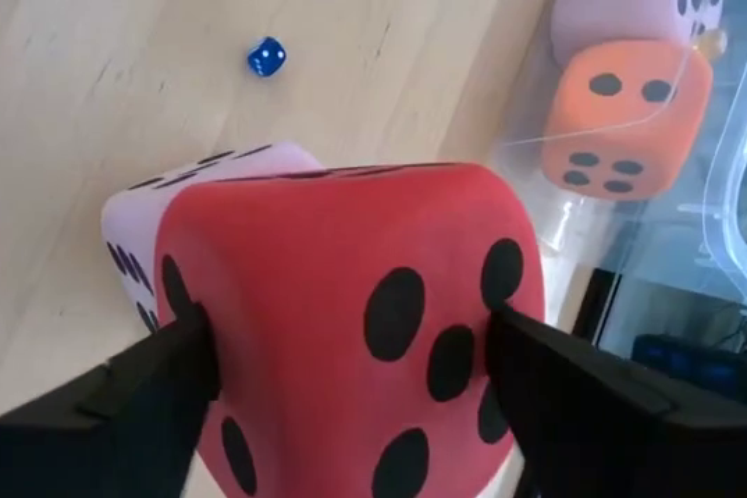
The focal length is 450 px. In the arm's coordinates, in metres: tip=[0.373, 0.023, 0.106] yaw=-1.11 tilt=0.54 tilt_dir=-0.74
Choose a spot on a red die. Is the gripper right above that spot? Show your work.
Red die: at (349, 319)
Going straight down, the gripper lands at: (355, 324)
Offset right in the picture ~ -0.018 m
Offset up in the picture ~ 0.011 m
Picture right, in the arm's axes = (cos(yaw), sin(yaw)) = (cos(-1.11), sin(-1.11)) = (0.445, -0.896)
Picture up, in the arm's axes = (-sin(yaw), cos(yaw)) = (0.896, 0.445)
Move = offset right * picture right + offset up * picture up = -0.018 * (0.445, -0.896) + 0.011 * (0.896, 0.445) = (0.002, 0.021) m
Target = tip + move = (0.373, 0.023) + (0.002, 0.021) = (0.375, 0.044) m
Length of the move = sqrt(0.002**2 + 0.021**2) = 0.021 m
Lined up (within 0.02 m)? 0.021 >= 0.02, so no
